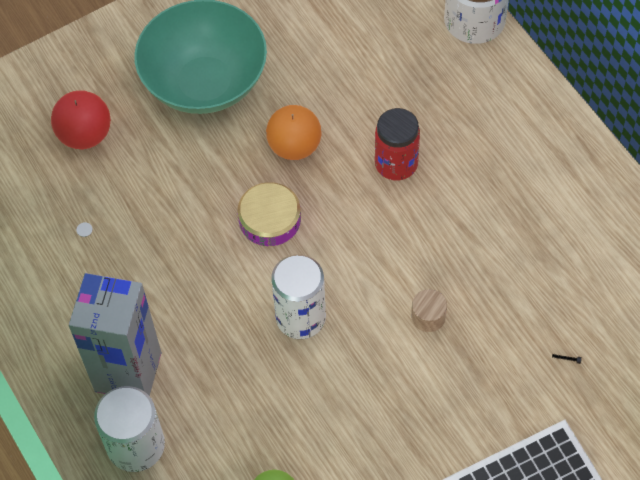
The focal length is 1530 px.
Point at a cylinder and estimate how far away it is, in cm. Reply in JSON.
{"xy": [428, 310], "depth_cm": 198.2}
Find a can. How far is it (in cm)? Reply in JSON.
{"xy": [269, 214], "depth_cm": 205.6}
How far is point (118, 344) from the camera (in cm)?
181.7
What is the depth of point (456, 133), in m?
2.151
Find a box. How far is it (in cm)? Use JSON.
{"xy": [115, 334], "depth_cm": 179.2}
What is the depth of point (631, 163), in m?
2.121
